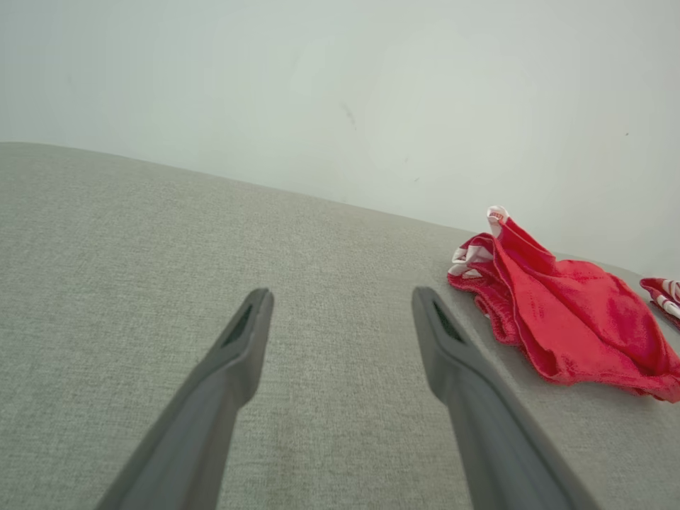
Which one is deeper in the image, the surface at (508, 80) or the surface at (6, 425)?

surface at (508, 80)

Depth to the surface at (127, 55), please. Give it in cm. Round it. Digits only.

48

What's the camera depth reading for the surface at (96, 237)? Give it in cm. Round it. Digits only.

24

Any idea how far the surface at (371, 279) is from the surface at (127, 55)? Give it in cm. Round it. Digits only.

50

